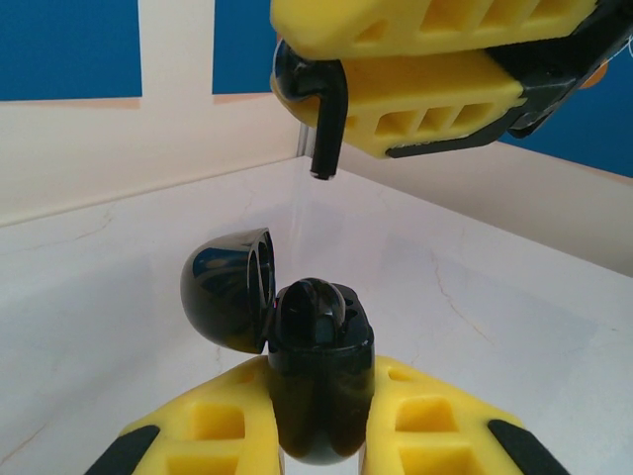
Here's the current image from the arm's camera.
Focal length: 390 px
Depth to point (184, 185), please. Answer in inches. The depth is 23.9 inches.
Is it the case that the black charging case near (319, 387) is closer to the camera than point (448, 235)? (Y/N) Y
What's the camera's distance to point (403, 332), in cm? 37.7 centimeters or so.
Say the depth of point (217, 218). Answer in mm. Point (217, 218) sits about 530 millimeters away.
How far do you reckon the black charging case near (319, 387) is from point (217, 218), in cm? ~48.7 centimeters
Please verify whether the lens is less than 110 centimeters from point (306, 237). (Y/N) Y
